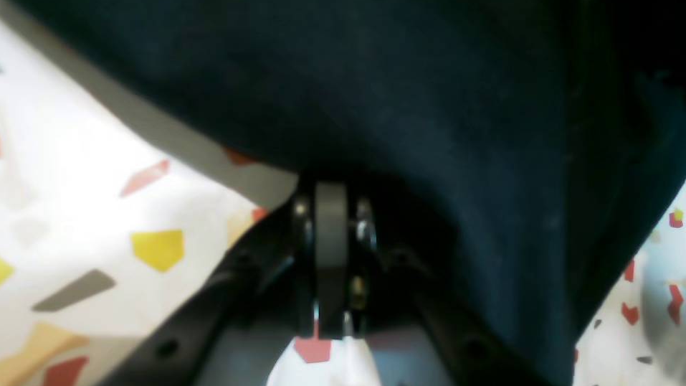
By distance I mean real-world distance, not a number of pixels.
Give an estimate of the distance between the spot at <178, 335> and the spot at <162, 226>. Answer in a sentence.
The Euclidean distance from the spot at <178, 335> to the spot at <162, 226> measures 0.05 meters.
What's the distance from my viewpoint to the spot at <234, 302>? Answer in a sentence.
The z-distance from the camera to the spot at <234, 302> is 0.07 meters.
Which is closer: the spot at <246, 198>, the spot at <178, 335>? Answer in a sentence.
Of the spot at <246, 198> and the spot at <178, 335>, the camera is closer to the spot at <178, 335>.
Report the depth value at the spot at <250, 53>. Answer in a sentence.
Relative to the camera, the spot at <250, 53> sits at a depth of 0.11 meters.
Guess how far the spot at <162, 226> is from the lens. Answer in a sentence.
Seen from the camera, the spot at <162, 226> lies at a depth of 0.10 meters.
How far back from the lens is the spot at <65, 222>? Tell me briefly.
The depth of the spot at <65, 222> is 0.09 meters.
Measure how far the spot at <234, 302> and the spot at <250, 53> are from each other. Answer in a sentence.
The direct distance between the spot at <234, 302> and the spot at <250, 53> works out to 0.07 meters.
